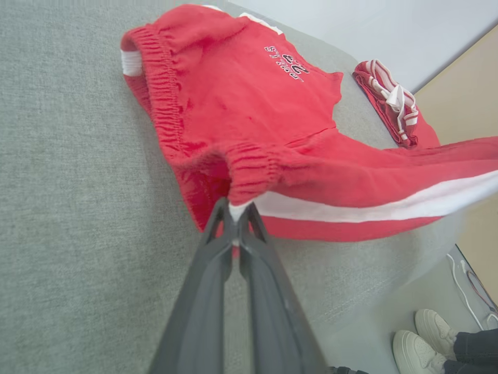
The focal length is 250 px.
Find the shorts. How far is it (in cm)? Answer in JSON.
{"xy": [257, 120], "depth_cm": 22.0}
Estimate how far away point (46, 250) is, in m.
0.124
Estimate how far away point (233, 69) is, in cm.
24.3
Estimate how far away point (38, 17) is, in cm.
17.9
